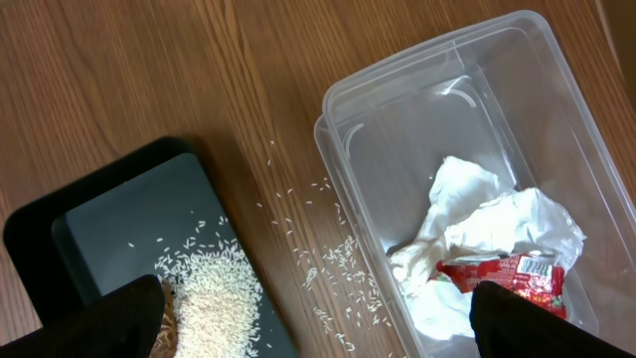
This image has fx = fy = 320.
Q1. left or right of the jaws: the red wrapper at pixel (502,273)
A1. Right

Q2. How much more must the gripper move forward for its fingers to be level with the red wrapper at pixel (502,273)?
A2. About 0.154 m

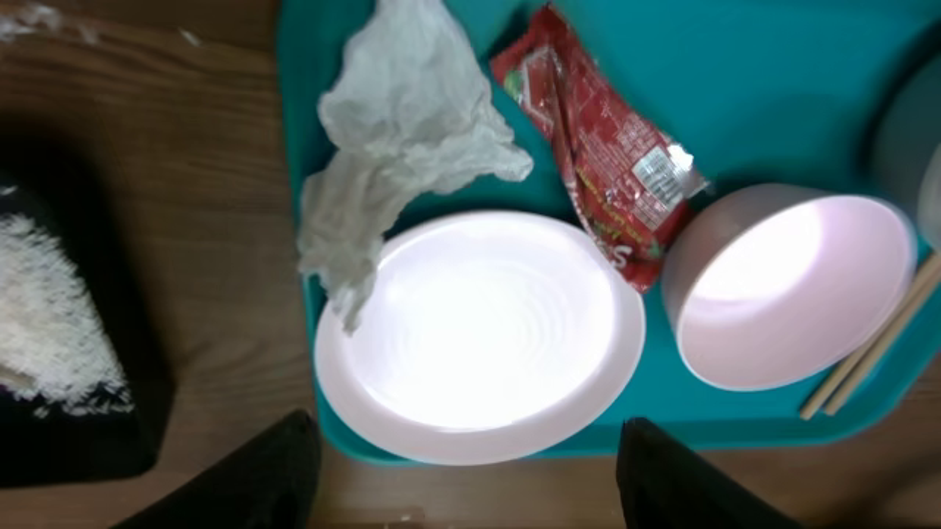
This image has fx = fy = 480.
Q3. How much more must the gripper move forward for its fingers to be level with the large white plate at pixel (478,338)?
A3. About 0.173 m

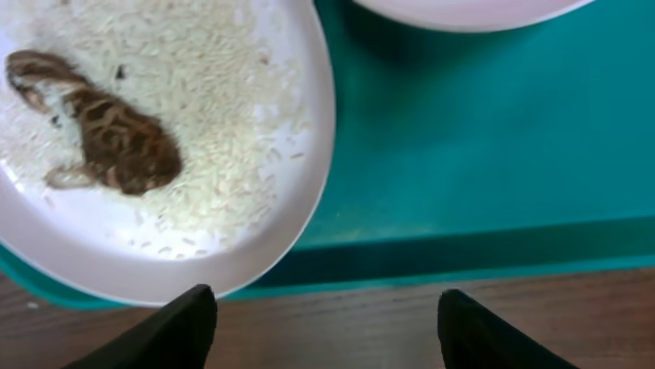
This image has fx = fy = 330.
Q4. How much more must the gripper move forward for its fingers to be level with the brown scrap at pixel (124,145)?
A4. About 0.047 m

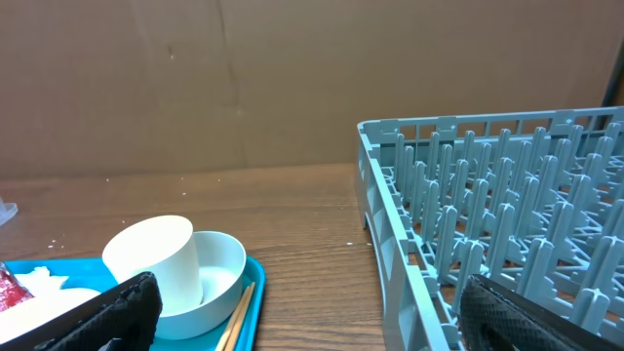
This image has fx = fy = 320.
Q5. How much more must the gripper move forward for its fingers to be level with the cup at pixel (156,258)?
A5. About 0.138 m

